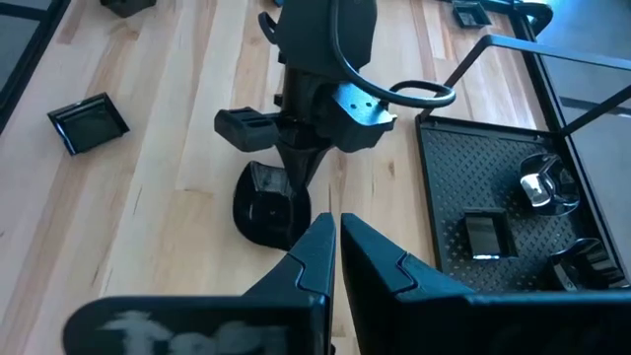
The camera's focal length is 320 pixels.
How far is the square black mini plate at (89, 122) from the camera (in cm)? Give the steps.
True size ≈ 5.2 cm
Edge pixels: (79, 102), (98, 144)
Apparent size = √((98 - 79)² + (144 - 102)²) = 46 px
Depth = focal length × true size / apparent size = 320 × 5.2 / 46 = 36.2 cm
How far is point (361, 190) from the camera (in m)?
0.397
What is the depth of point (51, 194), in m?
0.326
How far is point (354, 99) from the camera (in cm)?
27.2
